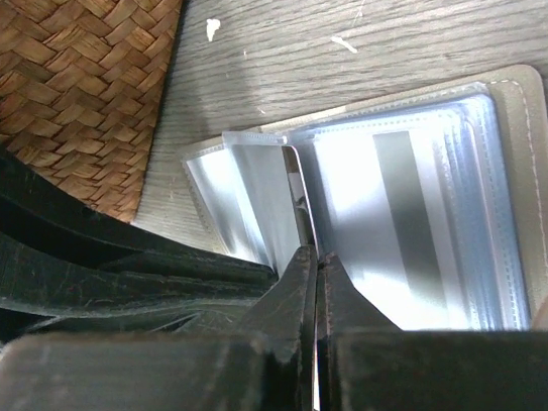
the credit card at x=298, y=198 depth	158 mm
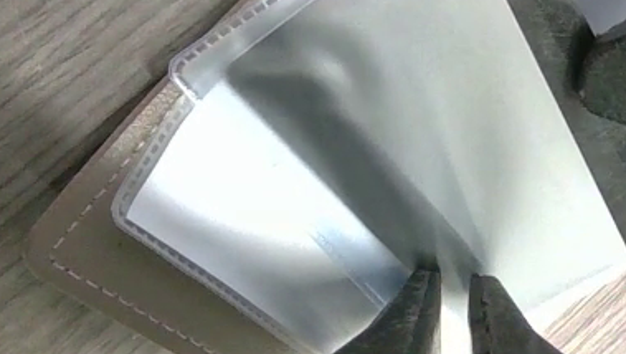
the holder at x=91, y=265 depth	122 mm
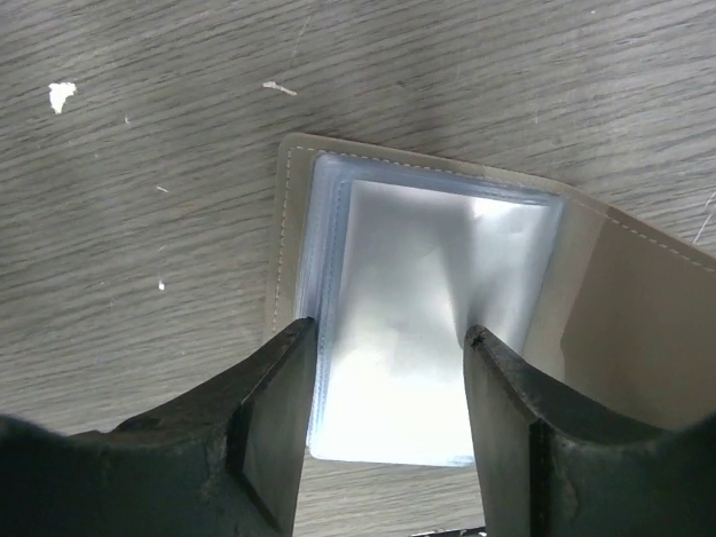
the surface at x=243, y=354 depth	176 mm
